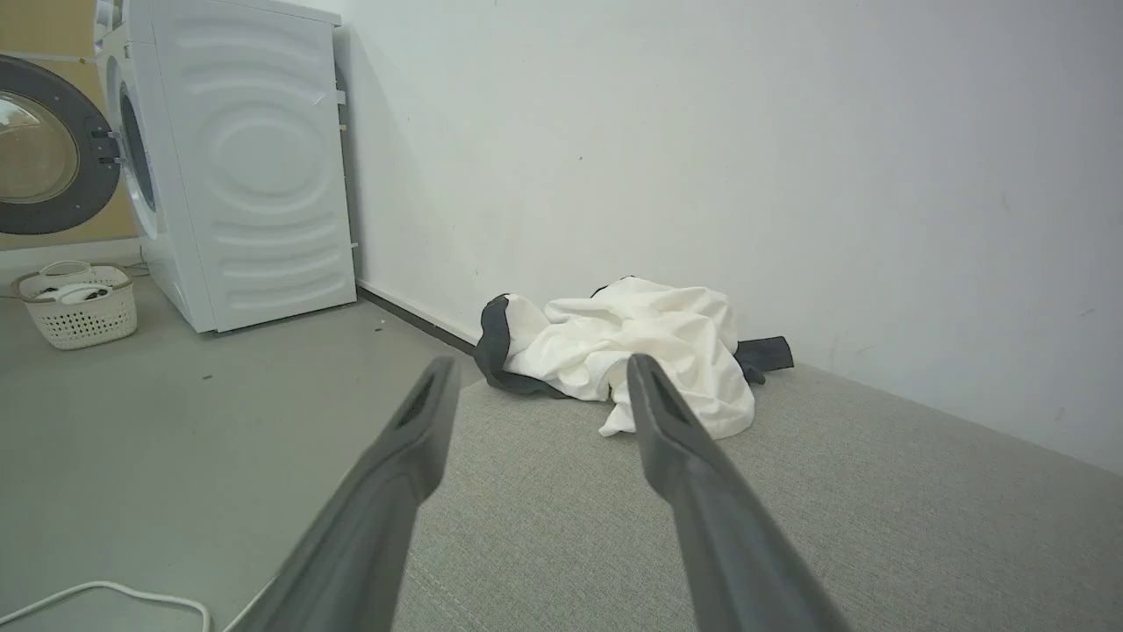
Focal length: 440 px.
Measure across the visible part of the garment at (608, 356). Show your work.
Real size ≈ 34.7 cm
Edge pixels: (475, 354), (790, 359)
Size in the image = √((790 − 475)² + (359 − 354)²) = 315 px
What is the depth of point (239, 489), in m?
0.791
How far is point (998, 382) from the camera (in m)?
0.533
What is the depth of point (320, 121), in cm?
123.9
